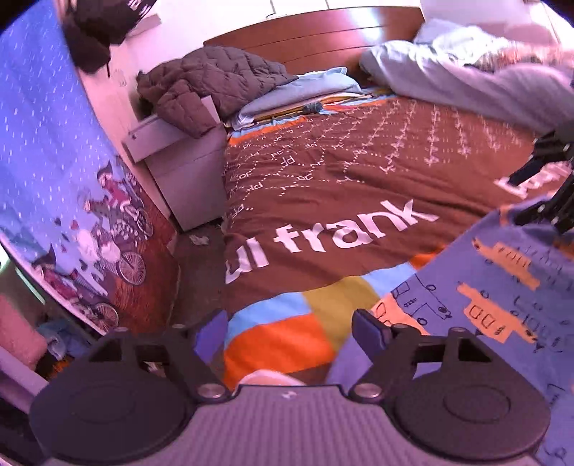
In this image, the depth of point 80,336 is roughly 58.9 cm.
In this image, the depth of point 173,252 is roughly 97.8 cm.
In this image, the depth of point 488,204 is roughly 30.6 cm.
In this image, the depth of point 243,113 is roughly 104.1 cm.
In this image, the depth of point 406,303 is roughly 21.9 cm.
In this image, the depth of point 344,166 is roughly 48.4 cm.
